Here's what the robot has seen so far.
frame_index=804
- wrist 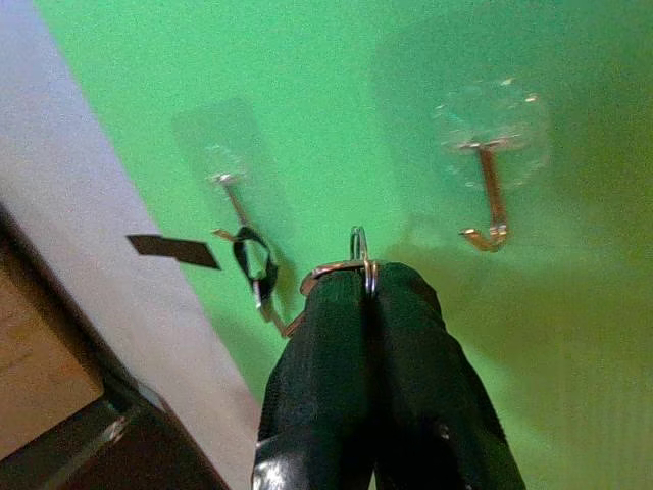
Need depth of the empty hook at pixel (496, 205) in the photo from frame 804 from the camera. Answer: Its depth is about 9.7 cm.
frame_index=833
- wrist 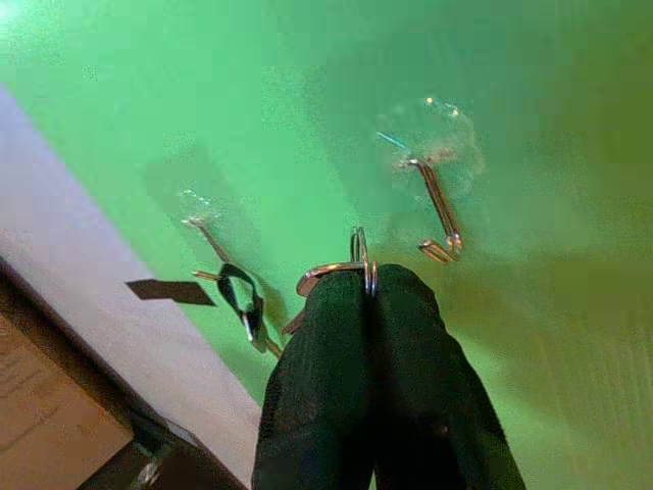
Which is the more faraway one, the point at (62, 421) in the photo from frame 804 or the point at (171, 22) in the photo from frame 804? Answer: I think the point at (62, 421) in the photo from frame 804.
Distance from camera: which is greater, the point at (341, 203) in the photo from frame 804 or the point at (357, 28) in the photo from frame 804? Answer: Probably the point at (341, 203) in the photo from frame 804.
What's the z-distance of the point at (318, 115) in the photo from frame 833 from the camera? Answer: Estimated at 10.1 cm.
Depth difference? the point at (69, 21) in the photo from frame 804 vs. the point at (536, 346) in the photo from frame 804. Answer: 6.5 cm behind.
